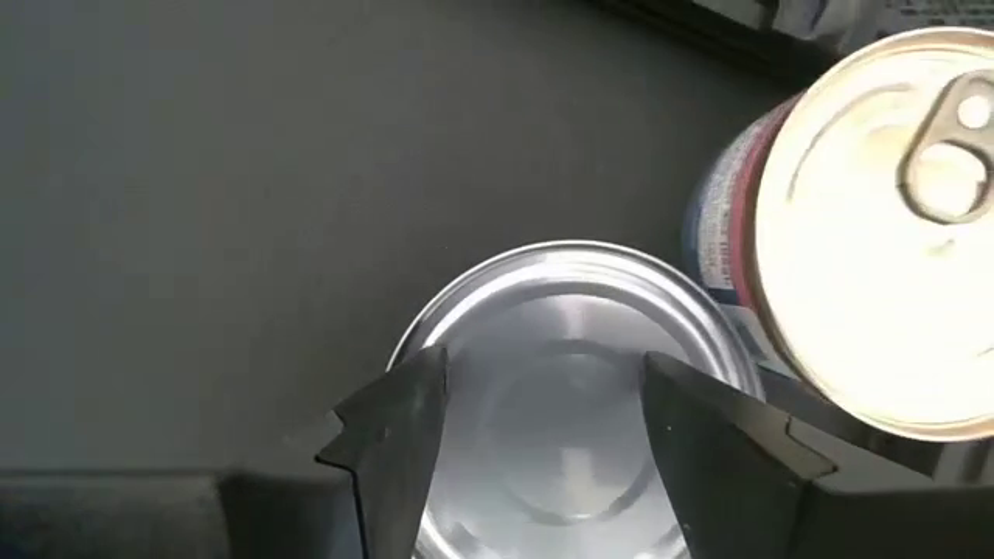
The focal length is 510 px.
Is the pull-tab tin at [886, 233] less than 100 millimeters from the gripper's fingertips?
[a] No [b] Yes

[b] Yes

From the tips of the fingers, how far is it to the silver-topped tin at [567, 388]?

0.006 meters.

